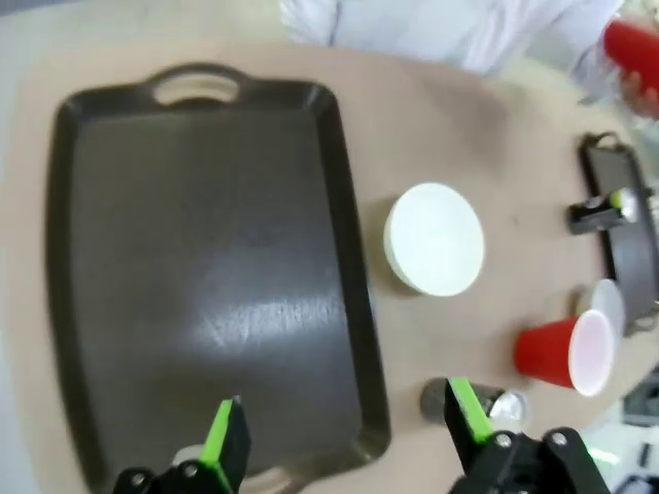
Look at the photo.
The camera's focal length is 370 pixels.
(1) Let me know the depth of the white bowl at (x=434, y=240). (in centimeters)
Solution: 31.4 centimeters
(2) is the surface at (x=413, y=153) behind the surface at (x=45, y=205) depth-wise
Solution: yep
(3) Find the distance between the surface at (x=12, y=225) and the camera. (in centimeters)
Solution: 25.4 centimeters
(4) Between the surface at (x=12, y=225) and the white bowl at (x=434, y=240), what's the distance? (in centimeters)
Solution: 38.0 centimeters
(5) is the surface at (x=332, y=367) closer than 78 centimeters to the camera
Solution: yep
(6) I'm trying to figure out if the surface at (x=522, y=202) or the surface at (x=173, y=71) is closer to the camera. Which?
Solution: the surface at (x=173, y=71)
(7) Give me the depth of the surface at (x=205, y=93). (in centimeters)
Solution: 33.0 centimeters
